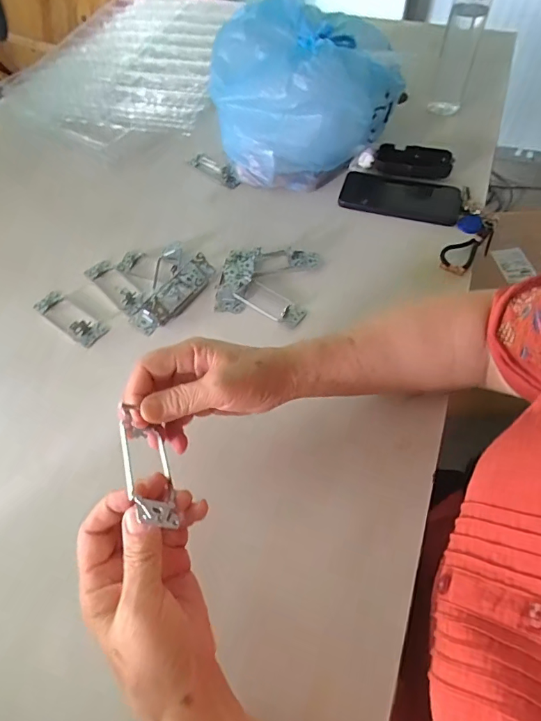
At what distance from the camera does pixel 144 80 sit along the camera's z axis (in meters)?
0.747

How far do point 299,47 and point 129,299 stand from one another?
0.425 metres

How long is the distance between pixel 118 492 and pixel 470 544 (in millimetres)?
238

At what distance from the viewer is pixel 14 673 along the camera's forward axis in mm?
351

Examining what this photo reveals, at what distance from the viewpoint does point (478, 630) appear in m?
0.248

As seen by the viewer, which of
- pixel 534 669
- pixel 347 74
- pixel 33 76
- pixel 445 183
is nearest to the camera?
pixel 534 669

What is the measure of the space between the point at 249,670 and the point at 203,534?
0.351ft

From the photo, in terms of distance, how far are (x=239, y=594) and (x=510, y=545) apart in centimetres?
20.8

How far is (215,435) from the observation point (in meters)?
0.453

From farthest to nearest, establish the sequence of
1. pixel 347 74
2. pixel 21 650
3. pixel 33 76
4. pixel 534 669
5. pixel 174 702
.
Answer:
pixel 33 76 > pixel 347 74 > pixel 21 650 > pixel 174 702 > pixel 534 669

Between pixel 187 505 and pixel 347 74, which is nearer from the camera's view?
pixel 187 505

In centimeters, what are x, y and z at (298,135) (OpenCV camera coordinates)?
(3.8, -31.1, 60.4)

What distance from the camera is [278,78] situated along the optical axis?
0.580 meters

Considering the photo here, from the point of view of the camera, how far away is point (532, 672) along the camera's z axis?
0.220 metres

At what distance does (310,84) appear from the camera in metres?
0.571

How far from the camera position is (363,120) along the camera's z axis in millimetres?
618

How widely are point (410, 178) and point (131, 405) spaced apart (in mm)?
537

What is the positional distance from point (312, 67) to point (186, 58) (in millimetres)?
355

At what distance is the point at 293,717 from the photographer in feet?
1.010

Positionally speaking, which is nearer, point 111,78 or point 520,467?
point 520,467

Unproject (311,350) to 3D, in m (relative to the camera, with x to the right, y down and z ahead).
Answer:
(0.036, -0.010, 0.391)

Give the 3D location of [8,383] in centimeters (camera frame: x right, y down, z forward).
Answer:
(-29.6, 2.6, 49.9)

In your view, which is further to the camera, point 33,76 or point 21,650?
point 33,76
